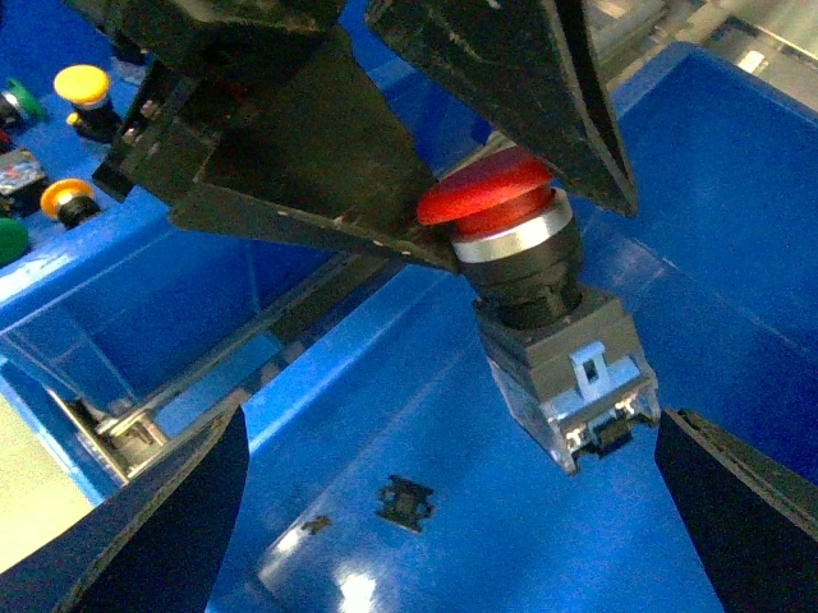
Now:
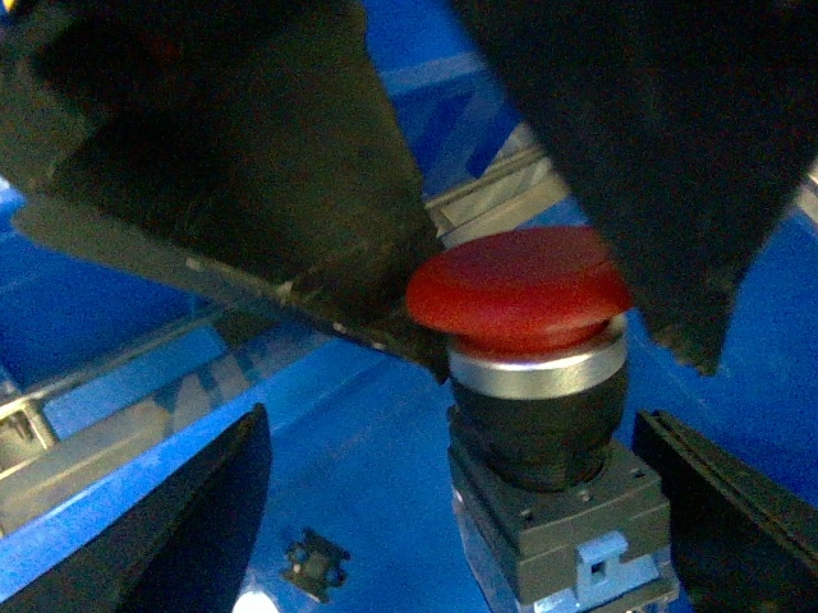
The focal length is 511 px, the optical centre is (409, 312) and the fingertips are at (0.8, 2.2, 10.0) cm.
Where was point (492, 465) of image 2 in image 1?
[505, 321]
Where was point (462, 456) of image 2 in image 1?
[486, 327]
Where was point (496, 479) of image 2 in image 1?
[509, 329]
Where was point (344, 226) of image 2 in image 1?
[367, 178]
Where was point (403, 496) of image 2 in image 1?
[469, 436]
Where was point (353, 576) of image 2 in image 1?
[439, 507]
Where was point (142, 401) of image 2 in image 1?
[234, 391]
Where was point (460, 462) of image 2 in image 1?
[486, 332]
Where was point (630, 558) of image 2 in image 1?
[613, 360]
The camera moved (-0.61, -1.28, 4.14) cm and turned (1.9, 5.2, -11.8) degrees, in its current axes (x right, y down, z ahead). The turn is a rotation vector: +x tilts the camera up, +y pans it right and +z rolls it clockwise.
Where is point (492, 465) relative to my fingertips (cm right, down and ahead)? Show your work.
Same point in image 1: (505, 321)
Lens distortion: small
Corrected for the turn = (505, 321) rotated by (-1.9, -5.2, 11.8) degrees = (453, 352)
Parallax in y = 352 − 465 = -113 px
Pixels from centre = 352 − 312 = 40 px
Depth = (focal length × move down − pixels from centre × move ahead) ÷ parallax = (511 × (-1.28) − 40 × 4.14) ÷ (-113) = (-654.08 − 165.6) ÷ (-113) = -819.68 ÷ (-113) = 7.3 cm
Right of the camera = (x − centre x) × depth ÷ focal length = (492 − 409) × 7.3 ÷ 511 = 1.2 cm
Down from the camera = (y − centre y) × depth ÷ focal length = (465 − 312) × 7.3 ÷ 511 = 2.2 cm
From the fingertips = (right, down, depth) − fingertips = (1.2, 2.2, 7.3) − (0.8, 2.2, 10.0) = (0.4, 0.0, -2.7) cm
Between the fingers? maybe
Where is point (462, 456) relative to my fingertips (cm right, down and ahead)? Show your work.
Same point in image 1: (486, 327)
Lens distortion: small
Corrected for the turn = (486, 327) rotated by (-1.9, -5.2, 11.8) degrees = (433, 354)
Parallax in y = 354 − 456 = -102 px
Pixels from centre = 354 − 312 = 42 px
Depth = (focal length × move down − pixels from centre × move ahead) ÷ parallax = (511 × (-1.28) − 42 × 4.14) ÷ (-102) = (-654.08 − 173.88) ÷ (-102) = -827.96 ÷ (-102) = 8.1 cm
Right of the camera = (x − centre x) × depth ÷ focal length = (462 − 409) × 8.1 ÷ 511 = 0.8 cm
Down from the camera = (y − centre y) × depth ÷ focal length = (456 − 312) × 8.1 ÷ 511 = 2.3 cm
From the fingertips = (right, down, depth) − fingertips = (0.8, 2.3, 8.1) − (0.8, 2.2, 10.0) = (0.0, 0.1, -1.9) cm
Between the fingers? yes
